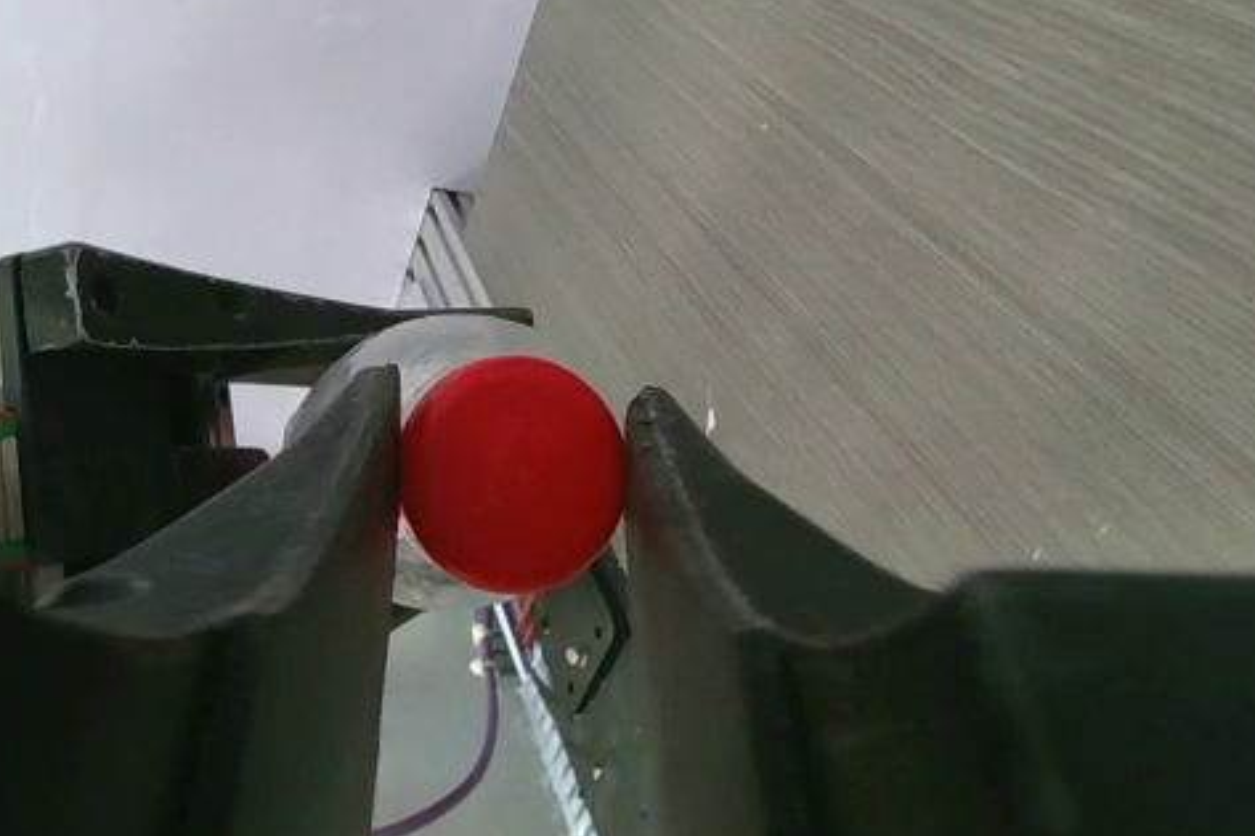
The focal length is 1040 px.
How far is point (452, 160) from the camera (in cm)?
79.0
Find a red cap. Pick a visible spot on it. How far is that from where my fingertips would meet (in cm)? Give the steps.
Where the fingertips would meet: pixel (515, 398), depth: about 14.9 cm
Red cap: pixel (510, 444), depth: about 15.0 cm
Forward = object depth - fingertip depth = 15.0 - 14.9 = 0.1 cm
Right of the fingertips: about -0.1 cm
Down from the fingertips: about 0.7 cm
Distance = sqrt(forward^2 + right^2 + down^2) = sqrt(0.1^2 + (-0.1)^2 + 0.7^2) = 0.7 cm
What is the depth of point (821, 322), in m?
0.388
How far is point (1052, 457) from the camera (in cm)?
29.4
